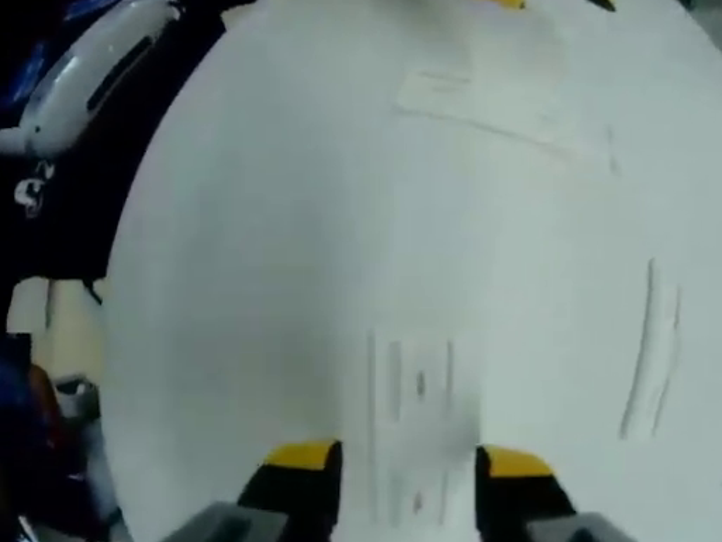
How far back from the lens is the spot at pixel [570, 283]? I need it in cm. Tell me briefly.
Roughly 11.6 cm from the viewpoint.
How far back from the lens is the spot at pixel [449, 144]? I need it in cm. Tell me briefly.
Roughly 13.6 cm from the viewpoint.
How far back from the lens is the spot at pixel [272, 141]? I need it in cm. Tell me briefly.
Roughly 14.8 cm from the viewpoint.
